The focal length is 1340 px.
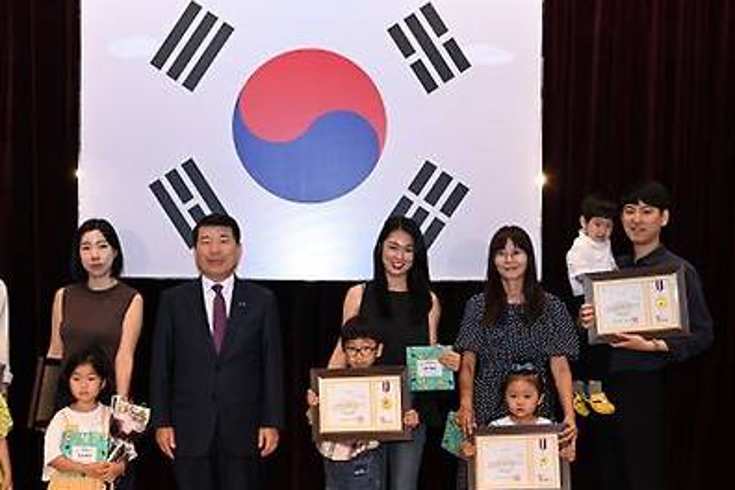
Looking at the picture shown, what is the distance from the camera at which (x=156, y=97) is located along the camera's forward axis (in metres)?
5.48

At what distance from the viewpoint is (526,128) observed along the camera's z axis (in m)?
5.56

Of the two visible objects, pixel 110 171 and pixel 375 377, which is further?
pixel 110 171

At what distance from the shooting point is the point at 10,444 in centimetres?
551

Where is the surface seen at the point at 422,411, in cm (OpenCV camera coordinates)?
(20, 61, 486)

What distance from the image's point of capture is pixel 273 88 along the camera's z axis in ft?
18.1

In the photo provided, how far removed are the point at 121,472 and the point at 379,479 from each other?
916 millimetres

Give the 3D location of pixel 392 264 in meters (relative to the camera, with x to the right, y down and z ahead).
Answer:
(0.09, 0.07, 4.84)

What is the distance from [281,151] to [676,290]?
1.73m

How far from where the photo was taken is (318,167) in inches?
218

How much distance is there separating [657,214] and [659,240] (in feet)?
1.66

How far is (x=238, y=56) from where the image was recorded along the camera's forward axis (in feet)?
18.1

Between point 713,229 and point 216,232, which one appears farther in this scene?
point 713,229

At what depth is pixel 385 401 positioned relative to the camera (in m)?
4.61

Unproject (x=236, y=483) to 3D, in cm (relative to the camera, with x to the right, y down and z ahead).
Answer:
(-45, 82, 453)

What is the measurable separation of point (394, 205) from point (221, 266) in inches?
44.9

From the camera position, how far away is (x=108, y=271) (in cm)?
488

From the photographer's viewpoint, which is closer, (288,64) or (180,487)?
(180,487)

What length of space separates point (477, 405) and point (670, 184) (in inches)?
61.1

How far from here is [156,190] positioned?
214 inches

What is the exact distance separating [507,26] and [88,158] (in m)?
1.81
